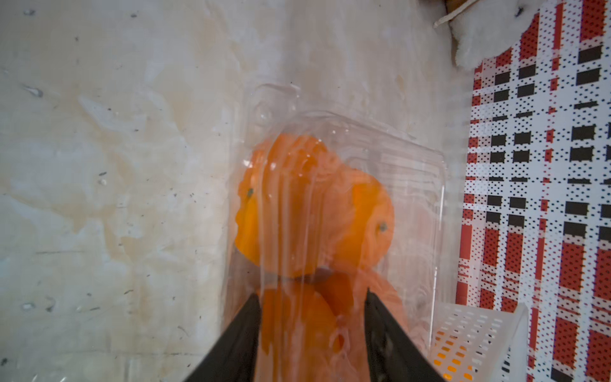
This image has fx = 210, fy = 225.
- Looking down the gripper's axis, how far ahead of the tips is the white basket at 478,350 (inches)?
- 2.4in
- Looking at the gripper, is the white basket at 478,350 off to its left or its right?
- right
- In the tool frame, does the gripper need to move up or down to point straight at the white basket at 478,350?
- down
